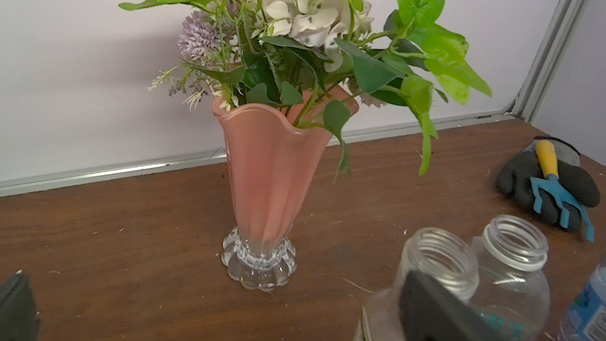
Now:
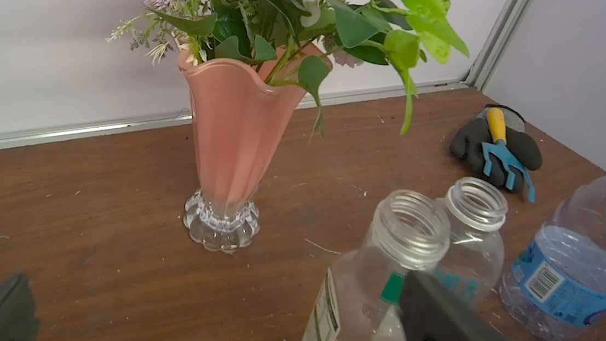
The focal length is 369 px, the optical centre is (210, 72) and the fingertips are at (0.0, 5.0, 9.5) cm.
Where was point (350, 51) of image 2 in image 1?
[371, 94]
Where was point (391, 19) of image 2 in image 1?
[412, 62]
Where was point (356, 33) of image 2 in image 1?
[374, 79]
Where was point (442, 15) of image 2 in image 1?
[461, 57]
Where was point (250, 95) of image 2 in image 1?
[280, 137]
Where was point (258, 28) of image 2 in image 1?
[285, 74]
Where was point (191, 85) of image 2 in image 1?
[224, 129]
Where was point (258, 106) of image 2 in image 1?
[288, 148]
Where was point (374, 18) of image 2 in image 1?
[393, 63]
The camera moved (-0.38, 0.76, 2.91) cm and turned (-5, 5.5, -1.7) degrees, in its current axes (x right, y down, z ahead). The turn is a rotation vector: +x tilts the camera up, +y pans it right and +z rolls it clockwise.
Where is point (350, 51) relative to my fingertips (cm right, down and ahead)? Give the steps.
Same point in image 1: (371, 94)
Lens distortion: small
Corrected for the turn = (371, 94) rotated by (5, -5.5, 1.7) degrees = (330, 66)
Parallax in x = 330 - 350 = -20 px
Pixels from centre = 330 - 210 = 120 px
Depth = (focal length * move right - pixels from centre * move ahead) / parallax = (369 * (-0.38) - 120 * 2.91) / (-20) = (-140.22 - 349.2) / (-20) = -489.42 / (-20) = 24.5 cm
Right of the camera = (x - centre x) * depth / focal length = (350 - 210) * 24.5 / 369 = 9.3 cm
Down from the camera = (y - centre y) * depth / focal length = (51 - 72) * 24.5 / 369 = -1.4 cm
Offset = (right, down, depth) - fingertips = (9.3, -1.4, 24.5) - (0.0, 5.0, 9.5) = (9.3, -6.4, 15.0) cm
Is that point where the fingertips would close? no
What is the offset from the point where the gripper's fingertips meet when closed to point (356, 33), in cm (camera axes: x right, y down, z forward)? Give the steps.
Same point in image 1: (374, 79)
Lens distortion: small
Corrected for the turn = (374, 79) rotated by (5, -5.5, 1.7) degrees = (334, 51)
Parallax in x = 334 - 356 = -22 px
Pixels from centre = 334 - 210 = 124 px
Depth = (focal length * move right - pixels from centre * move ahead) / parallax = (369 * (-0.38) - 124 * 2.91) / (-22) = (-140.22 - 360.84) / (-22) = -501.06 / (-22) = 22.8 cm
Right of the camera = (x - centre x) * depth / focal length = (356 - 210) * 22.8 / 369 = 9.0 cm
Down from the camera = (y - centre y) * depth / focal length = (33 - 72) * 22.8 / 369 = -2.4 cm
Offset = (right, down, depth) - fingertips = (9.0, -2.4, 22.8) - (0.0, 5.0, 9.5) = (9.0, -7.4, 13.3) cm
Is that point where the fingertips would close? no
